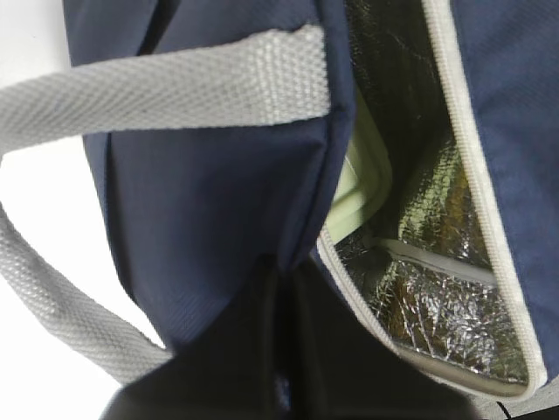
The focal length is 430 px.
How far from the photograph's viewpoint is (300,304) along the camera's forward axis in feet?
0.295

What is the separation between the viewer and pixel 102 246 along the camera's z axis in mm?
264

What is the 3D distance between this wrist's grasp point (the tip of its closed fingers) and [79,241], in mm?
186

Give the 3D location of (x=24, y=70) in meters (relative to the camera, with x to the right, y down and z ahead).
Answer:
(-0.138, -0.067, 0.234)

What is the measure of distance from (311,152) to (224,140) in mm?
23

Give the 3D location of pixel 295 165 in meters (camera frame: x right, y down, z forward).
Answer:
(0.004, -0.007, 0.105)

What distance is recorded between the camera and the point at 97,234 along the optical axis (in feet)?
0.859

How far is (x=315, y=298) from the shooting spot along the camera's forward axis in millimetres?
92

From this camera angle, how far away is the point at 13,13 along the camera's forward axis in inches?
8.92

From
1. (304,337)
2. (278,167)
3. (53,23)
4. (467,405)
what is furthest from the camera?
(53,23)

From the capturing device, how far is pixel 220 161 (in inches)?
4.43

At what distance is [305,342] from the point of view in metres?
0.076

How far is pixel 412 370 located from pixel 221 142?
0.225 feet

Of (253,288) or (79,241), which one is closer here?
(253,288)

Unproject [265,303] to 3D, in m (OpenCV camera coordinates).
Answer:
(-0.003, 0.022, 0.089)

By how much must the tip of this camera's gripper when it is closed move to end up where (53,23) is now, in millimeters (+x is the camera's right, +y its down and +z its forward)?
(-124, -125, 114)

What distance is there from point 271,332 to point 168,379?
2.3 cm

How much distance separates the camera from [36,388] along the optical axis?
26.7 cm

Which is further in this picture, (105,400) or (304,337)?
(105,400)

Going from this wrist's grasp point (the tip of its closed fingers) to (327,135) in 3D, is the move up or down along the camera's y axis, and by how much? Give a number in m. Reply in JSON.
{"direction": "up", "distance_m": 0.046}

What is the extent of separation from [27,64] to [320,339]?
0.233 metres

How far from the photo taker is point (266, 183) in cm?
11.1

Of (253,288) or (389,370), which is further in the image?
(253,288)

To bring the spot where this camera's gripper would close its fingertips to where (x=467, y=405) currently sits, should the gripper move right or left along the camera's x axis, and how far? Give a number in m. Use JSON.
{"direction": "right", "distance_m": 0.022}

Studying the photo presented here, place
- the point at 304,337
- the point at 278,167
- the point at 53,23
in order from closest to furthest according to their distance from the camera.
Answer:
the point at 304,337
the point at 278,167
the point at 53,23

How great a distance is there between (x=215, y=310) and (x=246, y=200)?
0.123 ft

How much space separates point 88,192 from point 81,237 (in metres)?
0.028
